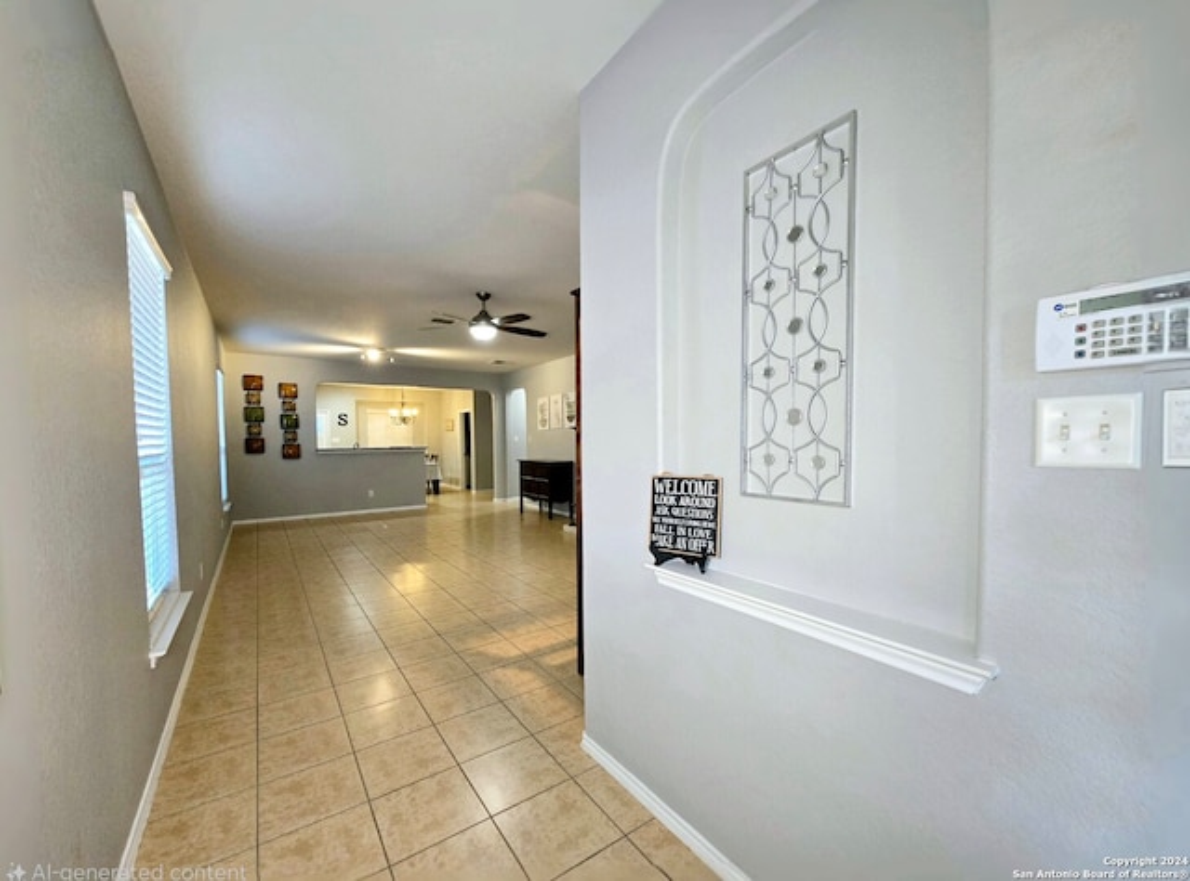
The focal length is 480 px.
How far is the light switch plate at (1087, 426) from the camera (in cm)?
73.6
